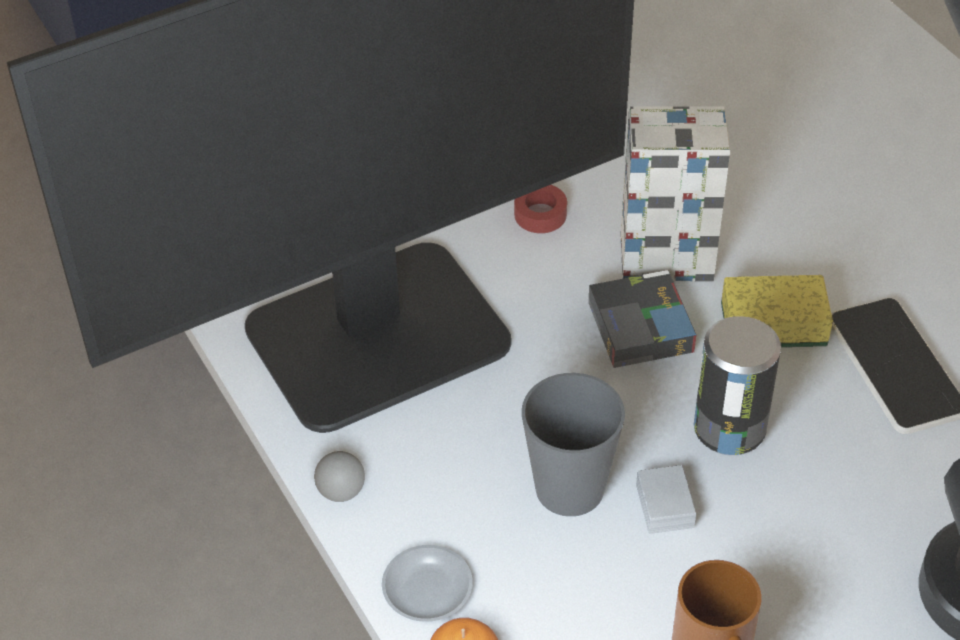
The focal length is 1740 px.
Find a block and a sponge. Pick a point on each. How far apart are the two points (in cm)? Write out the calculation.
Block: pixel (665, 499), depth: about 151.3 cm
Sponge: pixel (782, 306), depth: about 164.4 cm
Gap in the image plane: about 20.9 cm
Depth gap = 164.4 - 151.3 = 13.1 cm
Total distance = sqrt(gap in the image plane^2 + depth gap^2) = sqrt(20.9^2 + 13.1^2) = 24.7 cm
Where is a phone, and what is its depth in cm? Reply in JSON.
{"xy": [897, 365], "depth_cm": 163.0}
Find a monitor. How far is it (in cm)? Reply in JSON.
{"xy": [314, 174], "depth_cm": 147.8}
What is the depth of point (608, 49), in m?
1.559
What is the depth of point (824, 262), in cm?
173.2
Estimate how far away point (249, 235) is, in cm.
148.8
